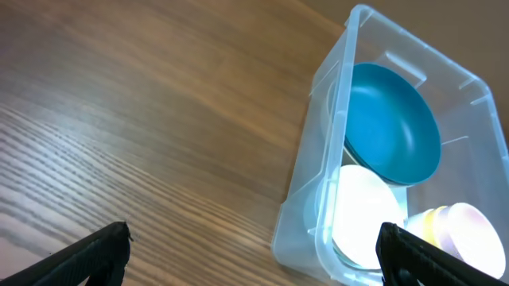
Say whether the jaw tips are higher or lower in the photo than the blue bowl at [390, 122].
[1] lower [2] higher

1

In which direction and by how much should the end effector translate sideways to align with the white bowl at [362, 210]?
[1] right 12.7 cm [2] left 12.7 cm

1

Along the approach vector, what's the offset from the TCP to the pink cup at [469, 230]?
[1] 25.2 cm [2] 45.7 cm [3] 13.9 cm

3

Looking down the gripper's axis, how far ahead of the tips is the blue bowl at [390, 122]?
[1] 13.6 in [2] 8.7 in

1

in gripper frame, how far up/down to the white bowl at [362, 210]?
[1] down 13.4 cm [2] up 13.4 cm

1

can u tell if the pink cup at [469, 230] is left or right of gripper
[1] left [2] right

2

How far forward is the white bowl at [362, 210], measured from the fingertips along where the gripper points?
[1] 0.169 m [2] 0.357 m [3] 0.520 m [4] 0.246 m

1

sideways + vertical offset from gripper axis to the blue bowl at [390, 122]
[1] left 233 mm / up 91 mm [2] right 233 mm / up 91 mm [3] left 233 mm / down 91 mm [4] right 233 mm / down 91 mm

4

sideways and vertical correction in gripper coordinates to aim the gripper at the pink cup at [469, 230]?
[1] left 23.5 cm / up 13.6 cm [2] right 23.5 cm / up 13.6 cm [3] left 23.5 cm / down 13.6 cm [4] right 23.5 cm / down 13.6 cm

4

